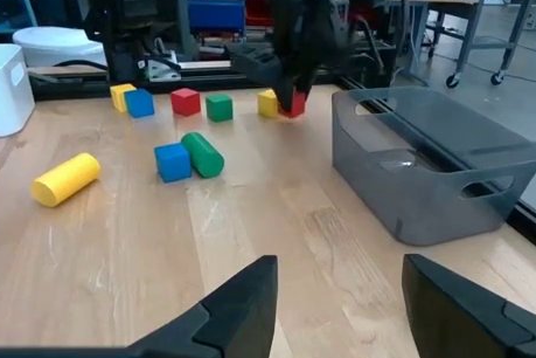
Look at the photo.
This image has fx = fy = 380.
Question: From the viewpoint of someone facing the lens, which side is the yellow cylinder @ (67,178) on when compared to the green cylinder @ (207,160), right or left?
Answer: Right

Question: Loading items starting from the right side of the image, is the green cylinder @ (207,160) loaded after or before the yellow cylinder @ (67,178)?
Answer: Before

